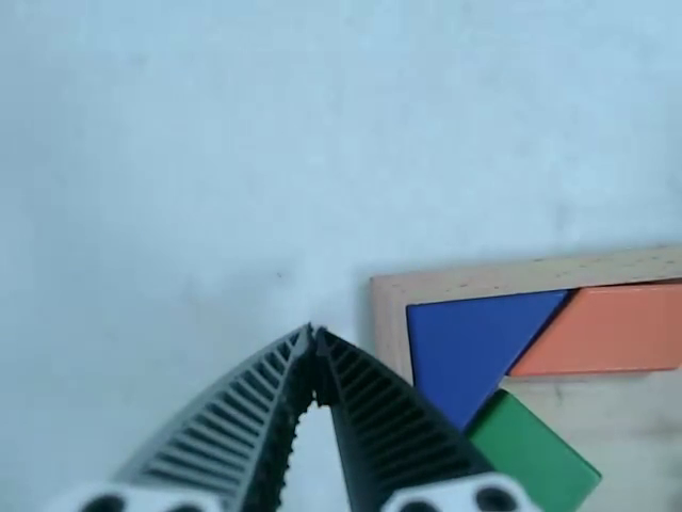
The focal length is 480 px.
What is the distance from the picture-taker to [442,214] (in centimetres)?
15.8

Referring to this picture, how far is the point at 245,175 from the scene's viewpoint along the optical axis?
6.38 inches

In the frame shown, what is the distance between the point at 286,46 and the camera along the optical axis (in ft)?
0.540

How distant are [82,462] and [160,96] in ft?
0.410

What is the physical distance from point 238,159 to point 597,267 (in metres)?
0.120

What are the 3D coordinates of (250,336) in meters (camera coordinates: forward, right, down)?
(0.158, -0.030, 0.025)

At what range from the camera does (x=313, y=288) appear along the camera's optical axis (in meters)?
0.158

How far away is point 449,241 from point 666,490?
10.2cm

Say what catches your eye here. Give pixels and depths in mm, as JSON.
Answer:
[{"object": "dark blue triangle", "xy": [474, 341], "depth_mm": 149}, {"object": "green square", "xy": [533, 453], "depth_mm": 145}, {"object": "square wooden tray", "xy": [389, 321], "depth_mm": 155}]

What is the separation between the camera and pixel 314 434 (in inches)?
6.09

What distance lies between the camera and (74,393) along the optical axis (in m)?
0.161

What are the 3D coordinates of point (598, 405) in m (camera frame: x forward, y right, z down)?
(0.150, 0.080, 0.045)

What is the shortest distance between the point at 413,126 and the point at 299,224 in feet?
0.164

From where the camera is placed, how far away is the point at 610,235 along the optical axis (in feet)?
0.503

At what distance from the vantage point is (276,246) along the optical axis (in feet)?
0.524
